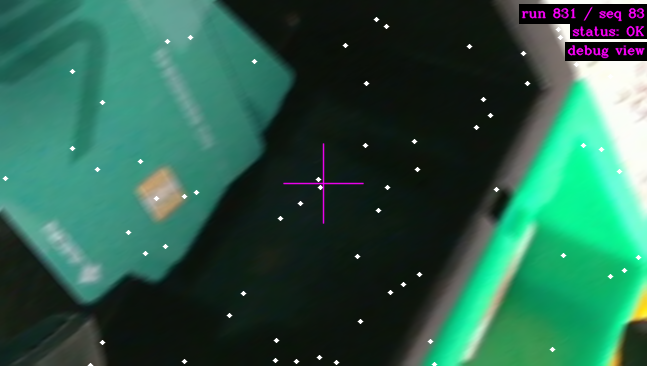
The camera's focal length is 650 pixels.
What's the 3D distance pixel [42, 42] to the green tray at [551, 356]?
roughly 19.0 centimetres
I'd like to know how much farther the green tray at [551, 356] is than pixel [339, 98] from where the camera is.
7.2 centimetres behind.
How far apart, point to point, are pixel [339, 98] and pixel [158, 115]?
That's roughly 4.2 centimetres.
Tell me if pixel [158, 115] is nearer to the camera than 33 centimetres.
yep
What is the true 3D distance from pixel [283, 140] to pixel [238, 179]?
Roughly 1.5 centimetres in a straight line.
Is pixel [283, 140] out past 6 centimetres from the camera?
yep
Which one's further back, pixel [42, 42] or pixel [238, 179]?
Pixel [238, 179] lies farther out.
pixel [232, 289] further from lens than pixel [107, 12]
yep
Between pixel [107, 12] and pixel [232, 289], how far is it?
Somewhere around 6.6 centimetres.
